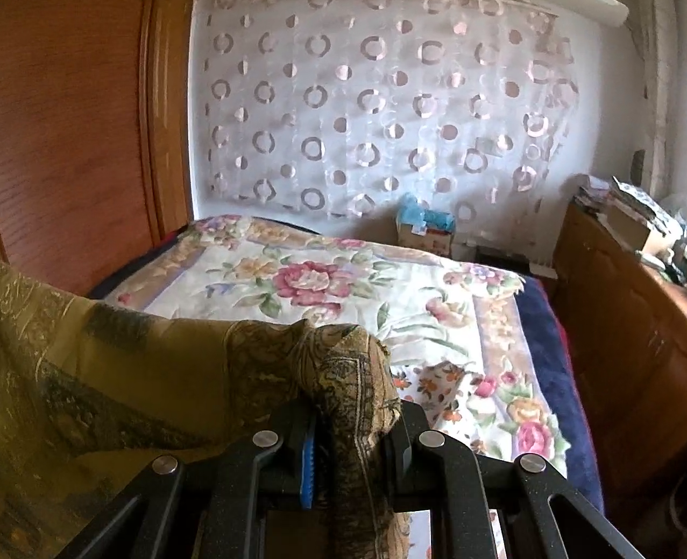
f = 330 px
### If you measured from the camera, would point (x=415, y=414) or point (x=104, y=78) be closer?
point (x=415, y=414)

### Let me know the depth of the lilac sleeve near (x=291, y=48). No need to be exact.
not visible

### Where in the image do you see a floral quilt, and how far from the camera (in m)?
(x=349, y=279), 1.1 m

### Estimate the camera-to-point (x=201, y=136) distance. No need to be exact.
1.8 m

